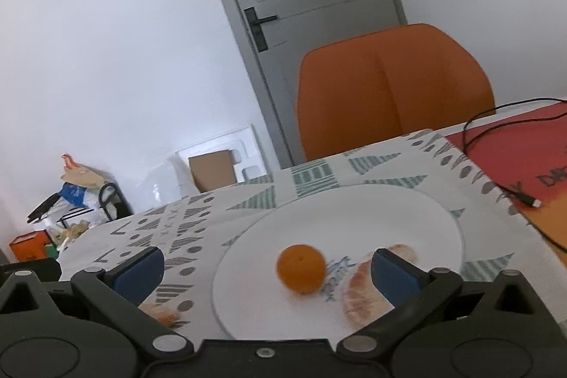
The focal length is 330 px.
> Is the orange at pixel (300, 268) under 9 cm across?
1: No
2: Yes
2
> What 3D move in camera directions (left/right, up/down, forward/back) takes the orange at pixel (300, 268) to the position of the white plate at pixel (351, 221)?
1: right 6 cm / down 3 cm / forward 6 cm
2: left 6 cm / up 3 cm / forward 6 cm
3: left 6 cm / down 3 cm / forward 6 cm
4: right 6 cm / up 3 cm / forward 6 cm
4
